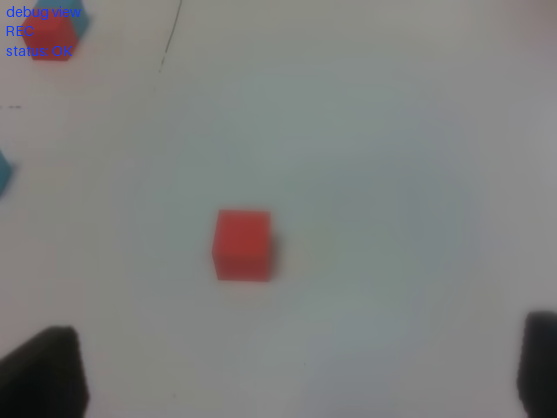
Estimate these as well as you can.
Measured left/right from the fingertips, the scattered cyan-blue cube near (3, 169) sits 23.3 centimeters left.
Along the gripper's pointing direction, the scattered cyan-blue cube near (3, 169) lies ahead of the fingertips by 35.2 centimeters.
